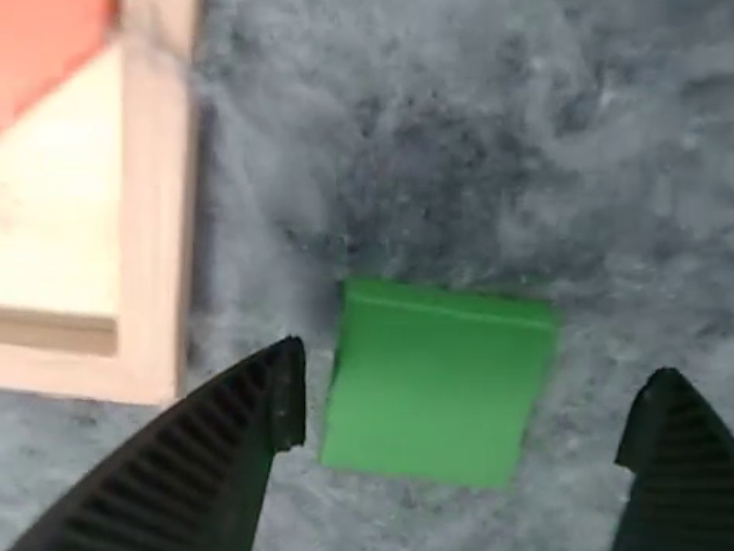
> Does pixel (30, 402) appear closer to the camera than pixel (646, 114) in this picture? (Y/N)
N
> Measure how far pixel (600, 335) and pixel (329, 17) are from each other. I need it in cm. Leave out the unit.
7.4
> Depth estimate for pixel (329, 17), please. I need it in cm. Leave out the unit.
10.8
